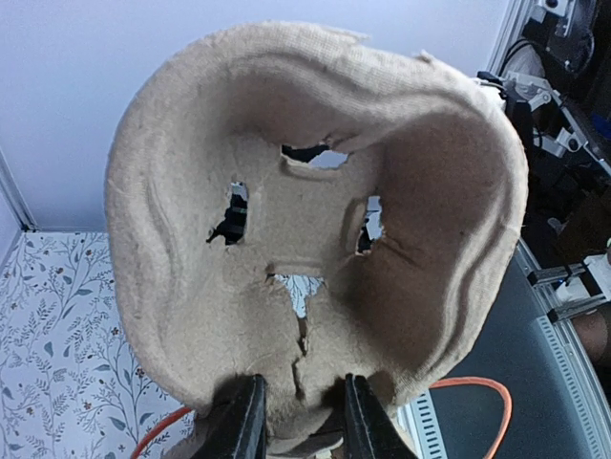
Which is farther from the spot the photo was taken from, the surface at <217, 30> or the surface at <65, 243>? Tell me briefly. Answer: That's the surface at <65, 243>.
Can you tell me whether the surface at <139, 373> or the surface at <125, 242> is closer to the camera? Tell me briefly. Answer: Going with the surface at <125, 242>.
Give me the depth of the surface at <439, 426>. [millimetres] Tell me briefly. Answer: I'd estimate 417 mm.
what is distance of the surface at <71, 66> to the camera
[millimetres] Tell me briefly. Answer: The camera is 414 mm from the surface at <71, 66>.
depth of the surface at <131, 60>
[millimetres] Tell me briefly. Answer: That's 434 mm.
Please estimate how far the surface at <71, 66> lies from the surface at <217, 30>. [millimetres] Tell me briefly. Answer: Just about 266 mm.
